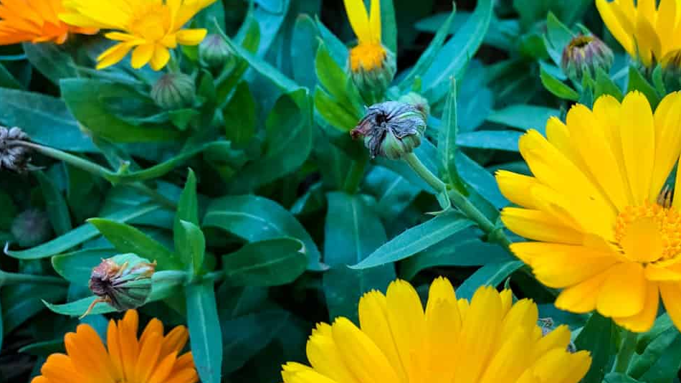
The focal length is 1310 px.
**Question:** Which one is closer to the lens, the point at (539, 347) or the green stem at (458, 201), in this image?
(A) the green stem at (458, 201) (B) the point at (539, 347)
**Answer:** B

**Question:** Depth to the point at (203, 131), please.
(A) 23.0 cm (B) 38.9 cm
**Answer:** B

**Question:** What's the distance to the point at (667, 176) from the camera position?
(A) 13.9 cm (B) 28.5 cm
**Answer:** B

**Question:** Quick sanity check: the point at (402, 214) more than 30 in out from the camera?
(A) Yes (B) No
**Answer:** B

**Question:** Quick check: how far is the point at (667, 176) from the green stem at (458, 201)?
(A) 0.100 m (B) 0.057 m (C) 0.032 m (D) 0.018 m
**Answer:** B

